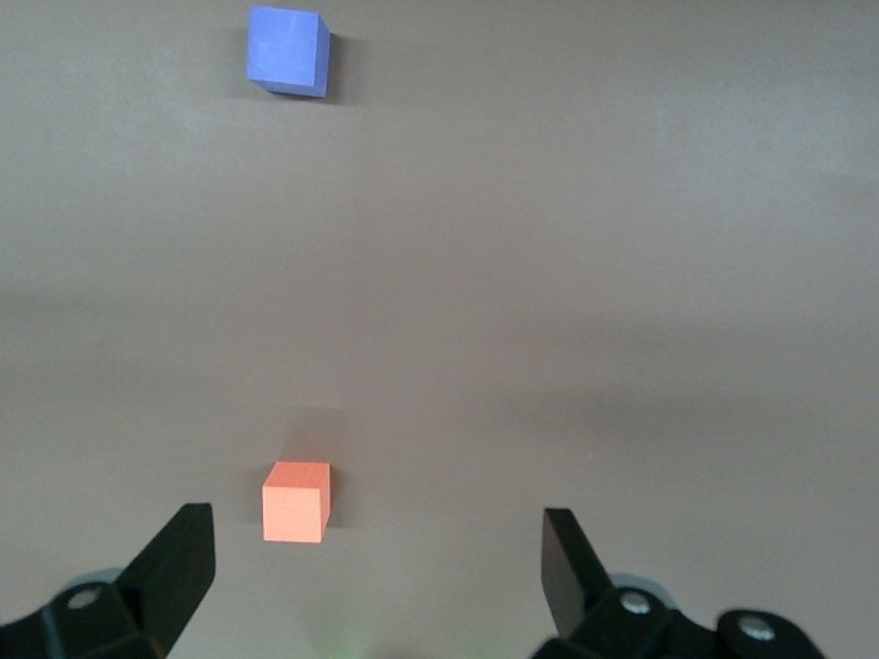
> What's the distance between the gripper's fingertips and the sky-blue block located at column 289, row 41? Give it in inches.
17.6 inches
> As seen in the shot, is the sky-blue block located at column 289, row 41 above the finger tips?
yes
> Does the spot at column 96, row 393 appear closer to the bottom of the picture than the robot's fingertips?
no
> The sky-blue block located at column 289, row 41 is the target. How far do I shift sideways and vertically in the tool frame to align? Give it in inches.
left by 3.9 inches, up by 10.2 inches
